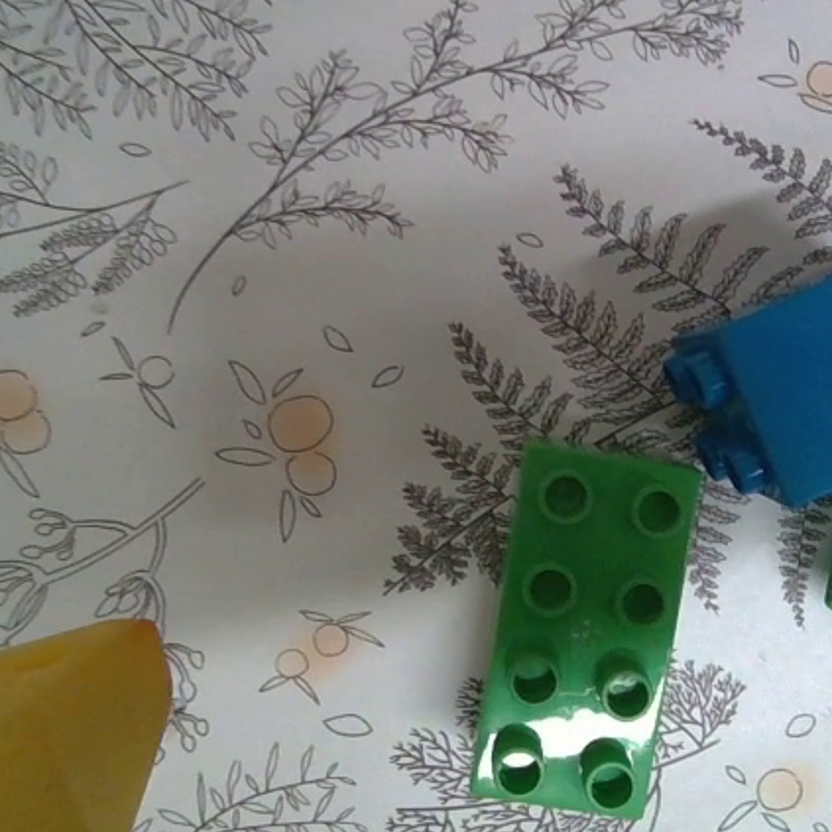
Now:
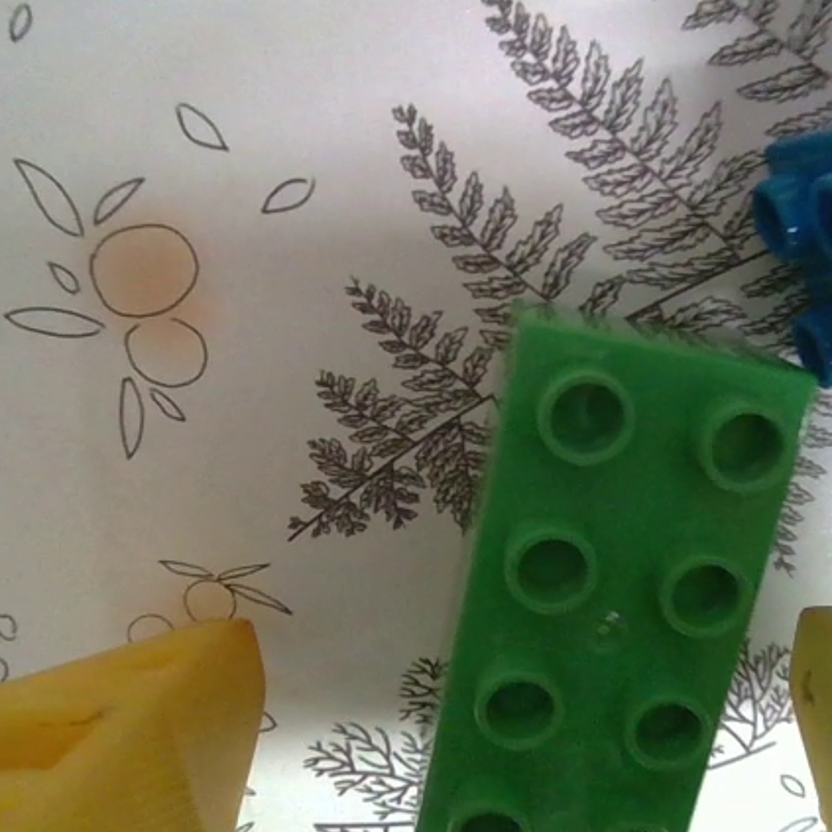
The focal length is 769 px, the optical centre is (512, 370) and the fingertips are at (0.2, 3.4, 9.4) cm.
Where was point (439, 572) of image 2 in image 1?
[482, 615]
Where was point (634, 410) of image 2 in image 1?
[591, 490]
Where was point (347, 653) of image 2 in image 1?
[420, 675]
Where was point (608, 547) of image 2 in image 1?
[583, 576]
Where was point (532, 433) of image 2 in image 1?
[535, 507]
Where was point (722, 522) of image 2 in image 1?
[649, 558]
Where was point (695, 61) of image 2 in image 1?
[625, 291]
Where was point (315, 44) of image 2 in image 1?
[404, 290]
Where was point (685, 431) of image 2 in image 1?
[623, 503]
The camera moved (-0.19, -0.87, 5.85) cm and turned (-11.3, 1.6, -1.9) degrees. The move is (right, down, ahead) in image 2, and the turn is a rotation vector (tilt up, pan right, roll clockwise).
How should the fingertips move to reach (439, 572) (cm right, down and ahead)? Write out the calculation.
Same point in image 1: (482, 615)
Lens distortion: small
With the camera's turn undone = (482, 615) rotated by (11.3, -1.6, 1.9) degrees = (457, 455)
Parallax in y = 455 - 572 = -117 px
Pixels from centre = 455 - 370 = 85 px
Depth = (focal length · move down - pixels from centre · move ahead) / parallax = (769 · (-0.87) - 85 · 5.85) / (-117) = (-669.03 - 497.25) / (-117) = -1166.28 / (-117) = 10.0 cm
Right of the camera = (x - centre x) · depth / focal length = (439 - 512) · 10.0 / 769 = -0.9 cm
Down from the camera = (y - centre y) · depth / focal length = (572 - 370) · 10.0 / 769 = 2.6 cm
Offset = (right, down, depth) - fingertips = (-0.9, 2.6, 10.0) - (0.2, 3.4, 9.4) = (-1.1, -0.8, 0.6) cm
Between the fingers? maybe
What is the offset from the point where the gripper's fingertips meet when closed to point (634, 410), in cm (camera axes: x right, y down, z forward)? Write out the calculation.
Same point in image 1: (591, 490)
Lens distortion: small
With the camera's turn undone = (591, 490) rotated by (11.3, -1.6, 1.9) degrees = (567, 339)
Parallax in y = 339 - 410 = -71 px
Pixels from centre = 339 - 370 = -31 px
Depth = (focal length · move down - pixels from centre · move ahead) / parallax = (769 · (-0.87) - (-31) · 5.85) / (-71) = (-669.03 - (-181.35)) / (-71) = -487.68 / (-71) = 6.9 cm
Right of the camera = (x - centre x) · depth / focal length = (634 - 512) · 6.9 / 769 = 1.1 cm
Down from the camera = (y - centre y) · depth / focal length = (410 - 370) · 6.9 / 769 = 0.4 cm
Offset = (right, down, depth) - fingertips = (1.1, 0.4, 6.9) - (0.2, 3.4, 9.4) = (0.9, -3.0, -2.5) cm
Between the fingers? no
